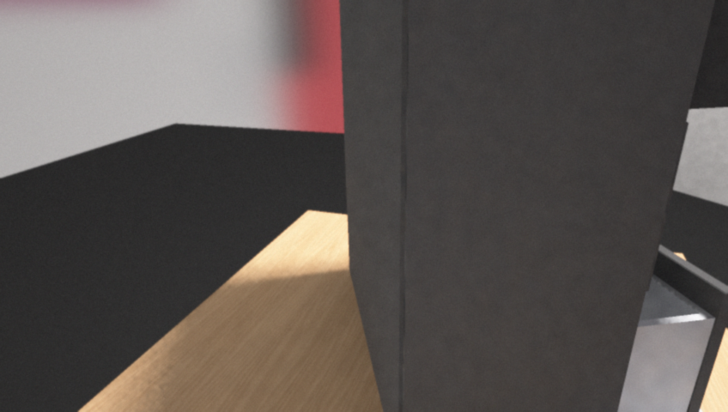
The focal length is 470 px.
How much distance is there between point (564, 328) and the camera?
38.2 cm

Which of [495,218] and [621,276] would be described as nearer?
[495,218]

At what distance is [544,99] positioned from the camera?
0.308 m

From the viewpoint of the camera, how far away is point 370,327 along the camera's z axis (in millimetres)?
541

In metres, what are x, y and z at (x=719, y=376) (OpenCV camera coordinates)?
(0.394, 0.189, 0.524)

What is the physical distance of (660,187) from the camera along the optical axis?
346 mm

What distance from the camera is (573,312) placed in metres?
0.378

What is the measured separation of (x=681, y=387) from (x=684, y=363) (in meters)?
0.029

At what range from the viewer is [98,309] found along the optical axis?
229.3cm

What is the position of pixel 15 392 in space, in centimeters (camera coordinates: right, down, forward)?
(-132.0, 70.6, 179.0)

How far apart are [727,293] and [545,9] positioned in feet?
1.006

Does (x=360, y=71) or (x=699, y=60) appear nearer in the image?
(x=699, y=60)

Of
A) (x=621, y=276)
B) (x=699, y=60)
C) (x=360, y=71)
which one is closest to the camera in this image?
(x=699, y=60)

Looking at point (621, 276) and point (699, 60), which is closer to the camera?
point (699, 60)

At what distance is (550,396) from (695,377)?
0.154 metres

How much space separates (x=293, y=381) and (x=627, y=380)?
338mm

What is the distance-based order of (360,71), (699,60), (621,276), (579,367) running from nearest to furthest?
(699,60) < (621,276) < (579,367) < (360,71)

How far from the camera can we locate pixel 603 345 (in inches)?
15.58

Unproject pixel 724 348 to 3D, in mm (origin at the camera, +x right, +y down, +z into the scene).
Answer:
(433, 170, 568)

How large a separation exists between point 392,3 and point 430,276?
188mm

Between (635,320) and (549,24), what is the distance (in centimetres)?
25.5

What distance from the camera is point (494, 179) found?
32.4 centimetres

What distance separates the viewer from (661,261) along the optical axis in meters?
0.478
